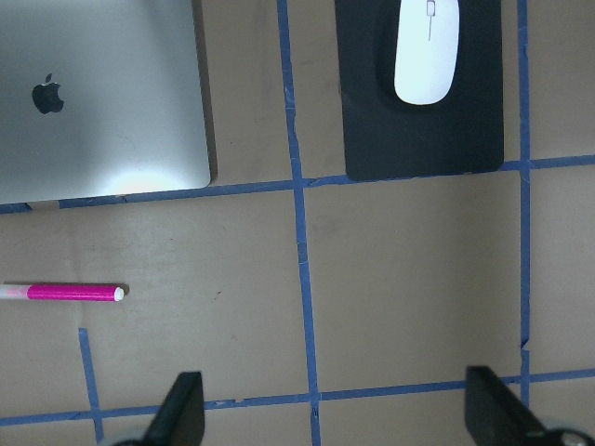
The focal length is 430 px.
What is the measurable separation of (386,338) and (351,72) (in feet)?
0.94

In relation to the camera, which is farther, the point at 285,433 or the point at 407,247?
the point at 285,433

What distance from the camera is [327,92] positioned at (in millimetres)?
438

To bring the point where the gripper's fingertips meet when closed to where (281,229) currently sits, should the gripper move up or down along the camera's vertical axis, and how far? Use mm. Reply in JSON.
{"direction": "up", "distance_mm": 50}

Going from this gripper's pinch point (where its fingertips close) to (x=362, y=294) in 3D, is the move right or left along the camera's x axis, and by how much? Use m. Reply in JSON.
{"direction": "right", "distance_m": 0.056}

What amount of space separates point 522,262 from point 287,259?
25.4 centimetres

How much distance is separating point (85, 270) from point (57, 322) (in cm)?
6.9

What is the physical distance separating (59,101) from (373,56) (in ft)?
1.03

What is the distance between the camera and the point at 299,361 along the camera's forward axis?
1.578 feet

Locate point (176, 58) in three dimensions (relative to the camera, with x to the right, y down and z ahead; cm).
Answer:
(-12.1, -16.2, 42.3)

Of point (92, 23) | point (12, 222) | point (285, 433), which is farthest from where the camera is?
point (285, 433)

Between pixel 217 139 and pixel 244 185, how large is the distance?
5.4cm

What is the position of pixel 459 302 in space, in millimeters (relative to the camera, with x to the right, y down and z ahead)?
(175, 87, 473)

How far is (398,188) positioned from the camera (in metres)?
0.45

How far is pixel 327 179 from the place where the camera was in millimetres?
451

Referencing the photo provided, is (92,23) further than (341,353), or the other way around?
(341,353)

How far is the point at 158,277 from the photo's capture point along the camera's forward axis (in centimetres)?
46.4

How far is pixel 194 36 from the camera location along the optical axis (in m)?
0.42

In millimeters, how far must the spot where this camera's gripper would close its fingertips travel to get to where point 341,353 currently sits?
333

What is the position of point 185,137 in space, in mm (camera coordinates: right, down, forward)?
(-114, -86, 435)

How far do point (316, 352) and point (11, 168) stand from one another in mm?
372

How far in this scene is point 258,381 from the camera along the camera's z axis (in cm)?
48.4

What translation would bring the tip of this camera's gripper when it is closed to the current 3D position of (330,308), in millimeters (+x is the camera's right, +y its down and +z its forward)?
(22, 36, 312)

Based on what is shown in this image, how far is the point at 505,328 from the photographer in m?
0.48

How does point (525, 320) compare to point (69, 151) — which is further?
point (525, 320)

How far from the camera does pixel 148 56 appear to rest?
42.3 cm

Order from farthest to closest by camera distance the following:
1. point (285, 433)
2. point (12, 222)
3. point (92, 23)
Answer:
point (285, 433) > point (12, 222) > point (92, 23)
